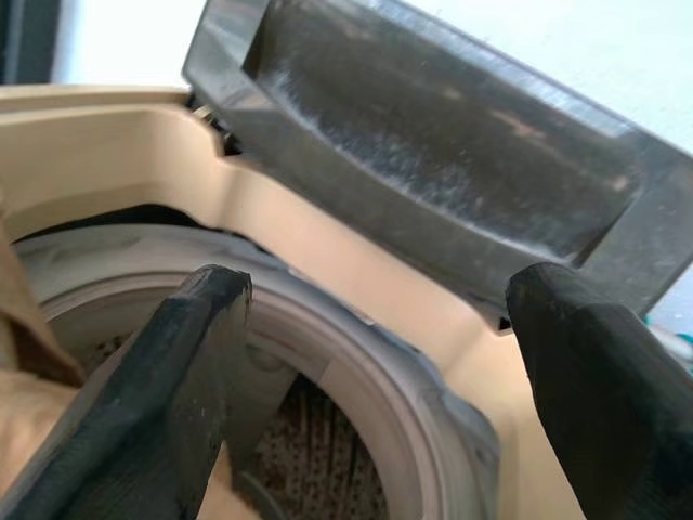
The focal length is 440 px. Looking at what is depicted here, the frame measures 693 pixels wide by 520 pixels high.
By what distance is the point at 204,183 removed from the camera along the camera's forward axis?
1.348 ft

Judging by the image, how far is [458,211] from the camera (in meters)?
0.36

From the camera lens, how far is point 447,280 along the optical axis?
0.37 meters

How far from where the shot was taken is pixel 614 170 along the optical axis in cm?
31.9

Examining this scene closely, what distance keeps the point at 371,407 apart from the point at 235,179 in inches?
10.53

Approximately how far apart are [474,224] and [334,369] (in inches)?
8.83

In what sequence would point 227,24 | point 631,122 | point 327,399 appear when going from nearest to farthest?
1. point 631,122
2. point 227,24
3. point 327,399

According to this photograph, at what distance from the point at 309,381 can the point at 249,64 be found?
333mm

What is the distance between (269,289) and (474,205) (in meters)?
0.22

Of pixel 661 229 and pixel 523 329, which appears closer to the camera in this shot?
pixel 523 329

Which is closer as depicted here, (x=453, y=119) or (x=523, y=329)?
(x=523, y=329)

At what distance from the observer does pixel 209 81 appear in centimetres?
39.2

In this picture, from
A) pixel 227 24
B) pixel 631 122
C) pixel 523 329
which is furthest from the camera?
pixel 227 24

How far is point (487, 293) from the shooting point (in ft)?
1.18

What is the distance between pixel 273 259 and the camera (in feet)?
1.47

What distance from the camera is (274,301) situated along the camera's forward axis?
1.494 ft

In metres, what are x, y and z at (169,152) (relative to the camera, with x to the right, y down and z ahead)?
(-0.162, -0.090, 0.394)

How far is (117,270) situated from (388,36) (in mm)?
299

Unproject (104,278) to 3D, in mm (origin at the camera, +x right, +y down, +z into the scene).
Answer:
(-205, 22, 367)

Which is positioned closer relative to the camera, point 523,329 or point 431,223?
point 523,329

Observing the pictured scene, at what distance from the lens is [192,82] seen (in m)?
0.39

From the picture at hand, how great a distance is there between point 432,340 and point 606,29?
33.2cm

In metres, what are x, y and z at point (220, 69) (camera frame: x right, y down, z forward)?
(-0.114, -0.161, 0.388)
